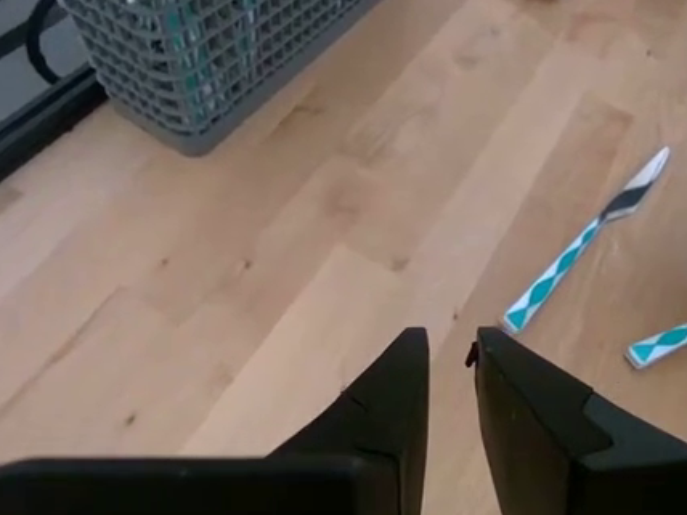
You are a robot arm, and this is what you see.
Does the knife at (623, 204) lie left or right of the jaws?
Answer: Right, I think.
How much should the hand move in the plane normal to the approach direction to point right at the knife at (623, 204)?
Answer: You'd move 15.8 cm to the right and 3.8 cm down.
